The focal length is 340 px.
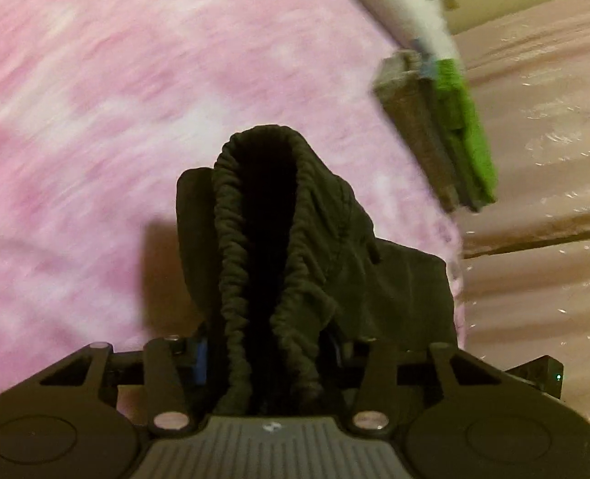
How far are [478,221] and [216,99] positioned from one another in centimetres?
125.8

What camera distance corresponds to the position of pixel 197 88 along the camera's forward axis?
0.846ft

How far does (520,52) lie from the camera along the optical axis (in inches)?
50.25

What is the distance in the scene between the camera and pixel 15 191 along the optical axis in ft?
0.44

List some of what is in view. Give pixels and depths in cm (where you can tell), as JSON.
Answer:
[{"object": "fuzzy pink bed cover", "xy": [50, 110], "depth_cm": 15.7}, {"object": "black shorts", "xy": [278, 242]}]

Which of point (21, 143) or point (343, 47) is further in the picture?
point (343, 47)

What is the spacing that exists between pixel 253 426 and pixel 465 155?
0.64m

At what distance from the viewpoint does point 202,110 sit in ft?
0.85

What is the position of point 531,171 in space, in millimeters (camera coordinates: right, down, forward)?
(974, -278, 1130)

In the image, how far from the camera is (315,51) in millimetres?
427

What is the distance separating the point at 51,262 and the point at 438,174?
63.1cm

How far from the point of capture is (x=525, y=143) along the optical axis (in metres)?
1.19

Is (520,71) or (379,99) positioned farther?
(520,71)

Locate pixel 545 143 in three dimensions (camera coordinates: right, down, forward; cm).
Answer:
(106.8, -40.4, 111.1)

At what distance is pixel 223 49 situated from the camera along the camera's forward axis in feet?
0.95

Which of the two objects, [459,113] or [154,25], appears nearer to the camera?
[154,25]

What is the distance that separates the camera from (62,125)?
0.16m

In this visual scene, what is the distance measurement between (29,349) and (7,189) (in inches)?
3.28
